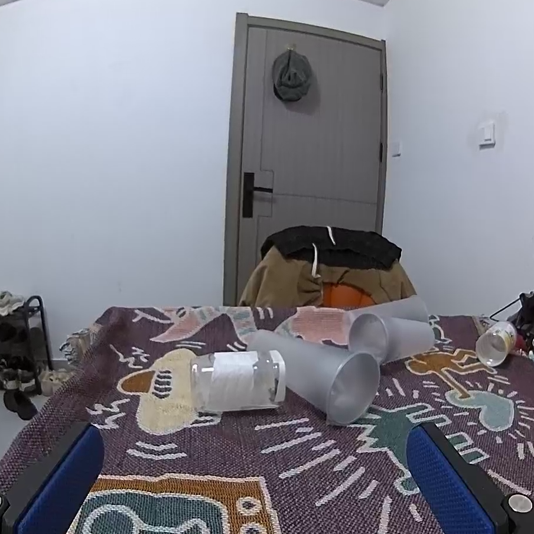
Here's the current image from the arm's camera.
Operator: If I'm looking through this camera, how far away is the frosted plastic cup seen at (386, 338)? In m, please.
Robot: 0.491
Operator: What's the actual width across the frosted plastic cup seen at (386, 338)? In m, please.
Robot: 0.065
